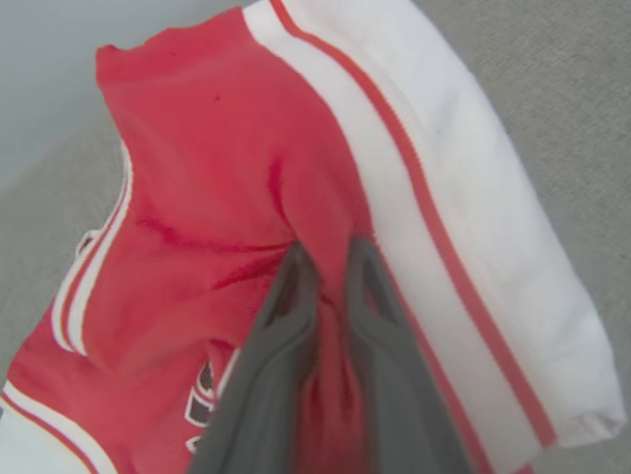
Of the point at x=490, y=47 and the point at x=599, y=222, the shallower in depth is the point at x=599, y=222.
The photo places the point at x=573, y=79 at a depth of 26.0 centimetres.
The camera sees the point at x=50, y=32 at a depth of 42.1 centimetres.
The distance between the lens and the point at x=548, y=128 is 25.3 centimetres.
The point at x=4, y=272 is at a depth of 28.0 centimetres.
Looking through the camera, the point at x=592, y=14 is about 27.3 centimetres away.
